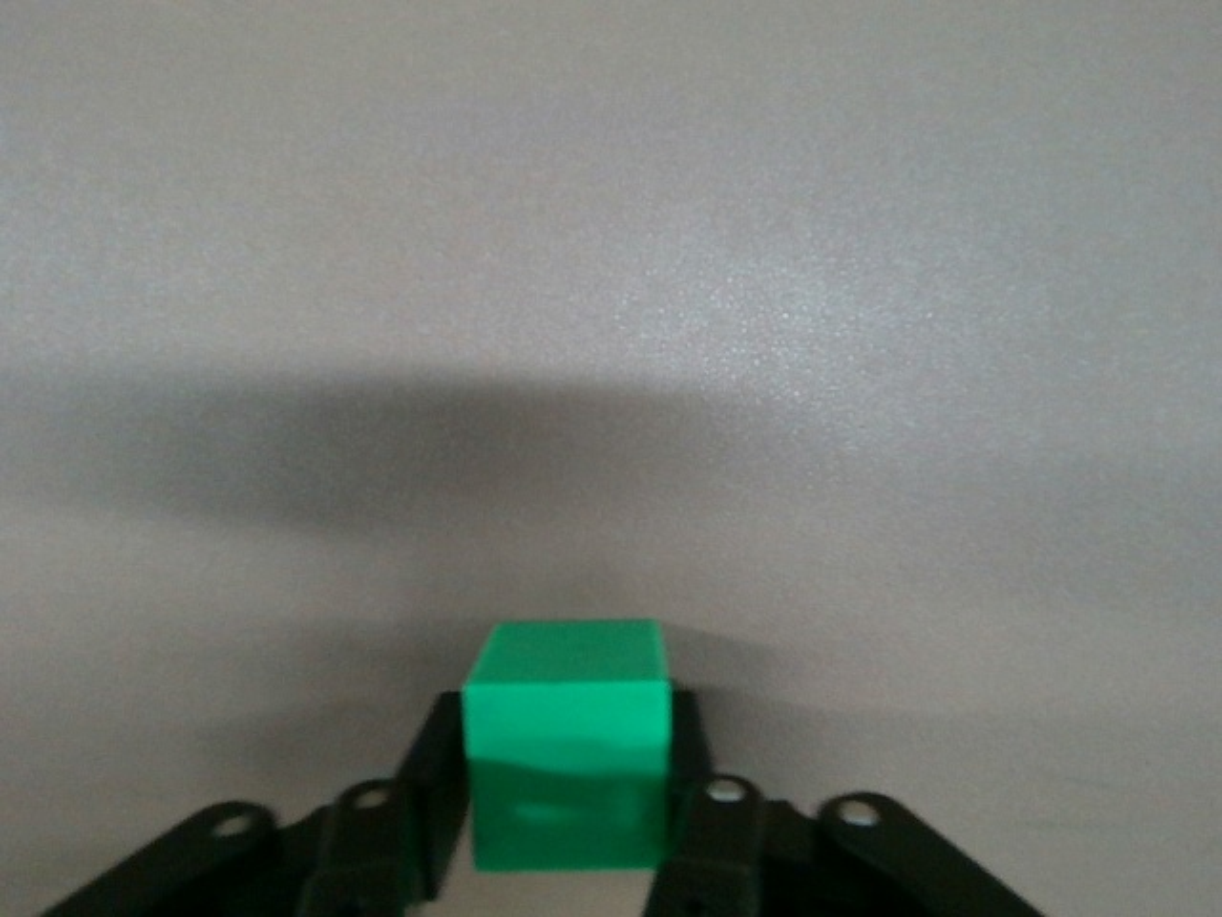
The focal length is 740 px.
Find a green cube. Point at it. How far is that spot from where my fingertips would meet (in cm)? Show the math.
Where the fingertips would meet: at (567, 730), depth ≈ 16.4 cm
Green cube: at (569, 755), depth ≈ 12.6 cm
Forward = object depth − fingertip depth = 12.6 − 16.4 = -3.8 cm
Right of the fingertips ≈ 0.3 cm
Down from the fingertips ≈ -0.9 cm
Total distance = √(forward² + right² + down²) = √((-3.8)² + 0.3² + (-0.9)²) = 3.9 cm
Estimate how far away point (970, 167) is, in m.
0.142
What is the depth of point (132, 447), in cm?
15.0
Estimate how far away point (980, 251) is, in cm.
14.4
